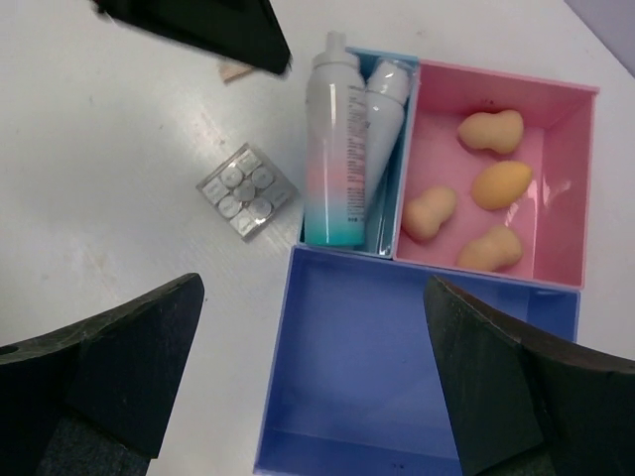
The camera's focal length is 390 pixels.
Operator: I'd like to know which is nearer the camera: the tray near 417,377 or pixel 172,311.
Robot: pixel 172,311
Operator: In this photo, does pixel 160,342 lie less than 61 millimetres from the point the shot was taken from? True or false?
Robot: False
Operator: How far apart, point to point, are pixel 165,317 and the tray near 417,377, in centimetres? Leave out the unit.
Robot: 28.8
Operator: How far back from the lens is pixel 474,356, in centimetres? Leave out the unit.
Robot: 9.9
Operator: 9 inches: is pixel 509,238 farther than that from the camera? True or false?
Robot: True
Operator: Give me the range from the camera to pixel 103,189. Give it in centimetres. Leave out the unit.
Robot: 37.4
